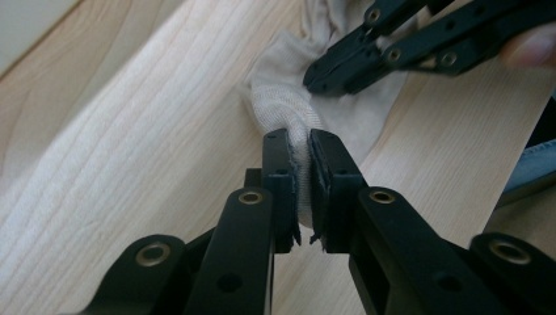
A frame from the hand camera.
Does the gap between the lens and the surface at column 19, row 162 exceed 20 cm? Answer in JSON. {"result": false}
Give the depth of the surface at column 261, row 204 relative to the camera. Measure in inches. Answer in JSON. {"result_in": 2.9}
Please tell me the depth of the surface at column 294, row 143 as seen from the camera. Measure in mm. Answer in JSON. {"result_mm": 114}
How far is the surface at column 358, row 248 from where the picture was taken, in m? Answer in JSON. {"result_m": 0.079}
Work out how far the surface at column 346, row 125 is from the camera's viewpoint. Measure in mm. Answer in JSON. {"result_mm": 175}
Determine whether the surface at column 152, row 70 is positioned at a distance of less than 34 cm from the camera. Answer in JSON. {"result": true}
